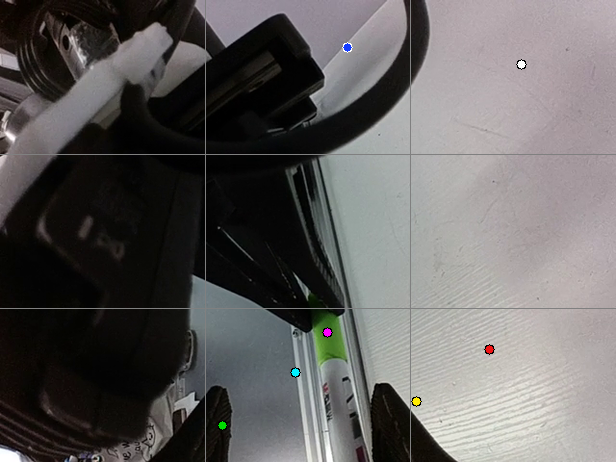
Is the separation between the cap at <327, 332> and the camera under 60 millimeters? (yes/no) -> no
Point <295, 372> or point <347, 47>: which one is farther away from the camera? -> Looks like point <347, 47>.
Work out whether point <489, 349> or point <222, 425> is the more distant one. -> Point <489, 349> is further.
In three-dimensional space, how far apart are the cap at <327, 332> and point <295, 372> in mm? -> approx 286 millimeters
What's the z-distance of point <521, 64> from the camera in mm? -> Roughly 243 millimeters.
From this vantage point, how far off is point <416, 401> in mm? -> Point <416, 401> sits about 250 millimeters away.
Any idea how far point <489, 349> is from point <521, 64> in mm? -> Roughly 263 millimeters.
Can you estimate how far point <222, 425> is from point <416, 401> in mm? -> Close to 225 millimeters.
